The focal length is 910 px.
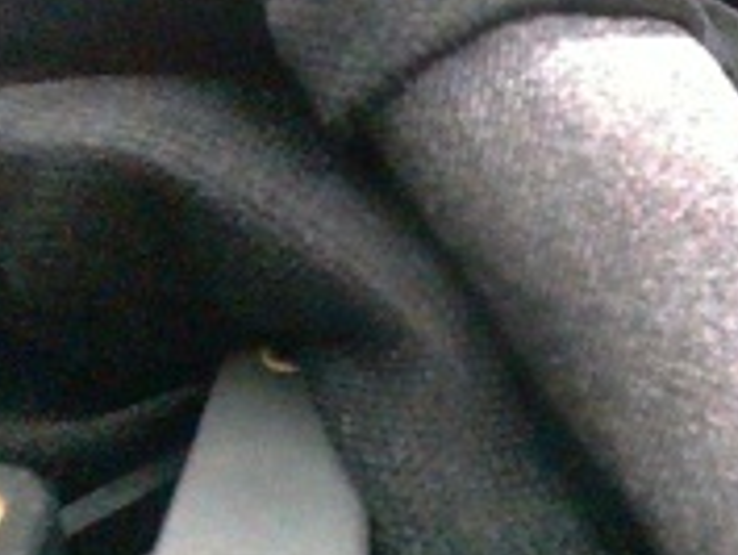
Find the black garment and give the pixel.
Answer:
(260, 52)

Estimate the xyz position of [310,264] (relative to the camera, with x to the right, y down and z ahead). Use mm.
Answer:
(-4, -1, 71)

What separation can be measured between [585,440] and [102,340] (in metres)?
0.04

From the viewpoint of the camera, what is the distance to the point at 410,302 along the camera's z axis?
0.230ft

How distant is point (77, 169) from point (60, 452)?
0.03 m

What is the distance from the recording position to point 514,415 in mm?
69

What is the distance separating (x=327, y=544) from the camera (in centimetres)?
6.3

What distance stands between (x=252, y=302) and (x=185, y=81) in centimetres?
2.0

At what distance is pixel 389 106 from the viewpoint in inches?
2.72

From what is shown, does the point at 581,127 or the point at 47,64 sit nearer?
the point at 581,127

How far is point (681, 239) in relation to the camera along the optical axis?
6.3 cm

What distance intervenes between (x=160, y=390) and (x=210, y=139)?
26 millimetres

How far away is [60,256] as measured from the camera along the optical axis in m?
0.08

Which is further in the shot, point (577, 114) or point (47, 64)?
point (47, 64)

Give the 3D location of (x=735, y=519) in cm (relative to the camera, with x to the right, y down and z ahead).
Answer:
(2.5, 1.7, 6.0)

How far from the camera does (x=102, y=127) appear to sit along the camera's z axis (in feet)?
0.25

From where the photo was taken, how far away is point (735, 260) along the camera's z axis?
63 millimetres
